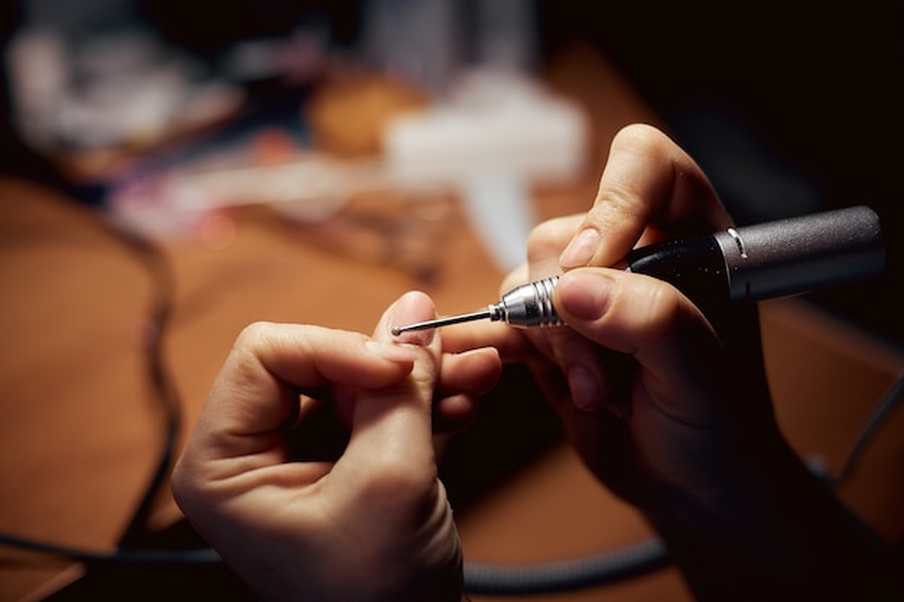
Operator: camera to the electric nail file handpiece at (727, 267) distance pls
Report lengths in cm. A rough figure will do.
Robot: Around 29 cm.
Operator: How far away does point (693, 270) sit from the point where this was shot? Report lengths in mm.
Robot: Around 296 mm.
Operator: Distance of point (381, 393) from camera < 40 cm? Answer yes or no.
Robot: Yes.
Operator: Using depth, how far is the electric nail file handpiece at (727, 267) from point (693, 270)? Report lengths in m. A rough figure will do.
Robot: Around 0.01 m.
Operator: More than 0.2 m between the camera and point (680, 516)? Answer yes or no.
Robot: Yes.
